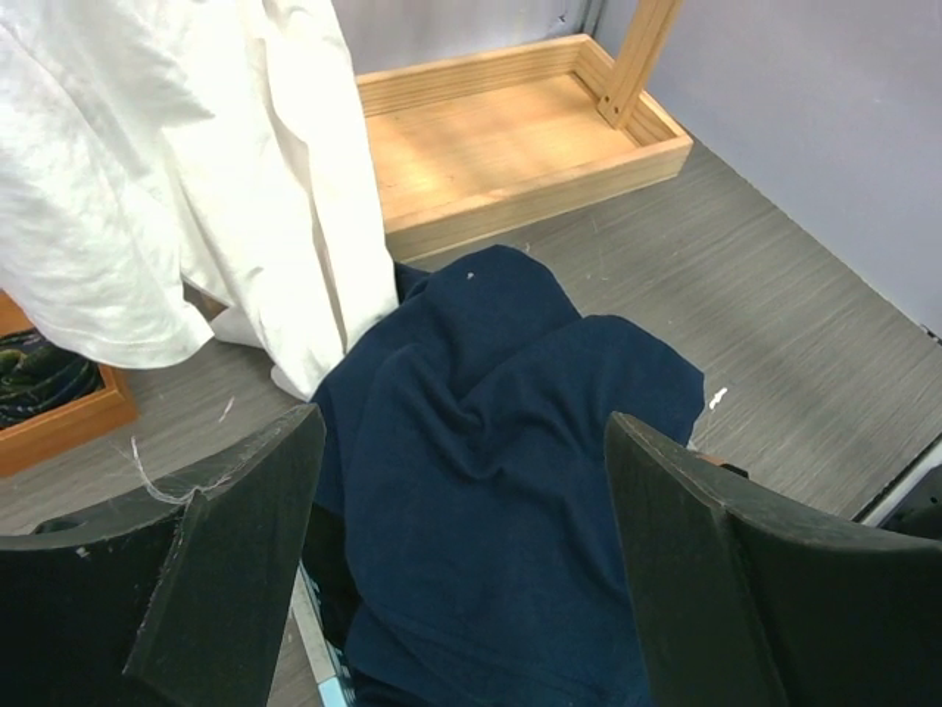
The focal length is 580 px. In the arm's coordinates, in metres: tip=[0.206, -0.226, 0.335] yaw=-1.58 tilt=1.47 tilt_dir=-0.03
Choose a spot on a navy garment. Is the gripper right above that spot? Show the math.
Navy garment: at (468, 405)
Spot straight below the gripper: (425, 569)
Gap right in the picture ≈ 0.018 m
Gap up in the picture ≈ 0.081 m
Picture right, in the arm's axes = (cos(yaw), sin(yaw)) = (cos(-1.58), sin(-1.58)) = (-0.009, -1.000)
Picture up, in the arm's axes = (-sin(yaw), cos(yaw)) = (1.000, -0.009)
Move = gap right · picture right + gap up · picture up = 0.018 · (-0.009, -1.000) + 0.081 · (1.000, -0.009) = (0.081, -0.019) m
New position = tip + move = (0.206, -0.226) + (0.081, -0.019) = (0.287, -0.245) m
Distance to move = √(0.081² + (-0.019)²) = 0.083 m
Lined up (within 0.02 m)? 0.083 ≥ 0.02, so no
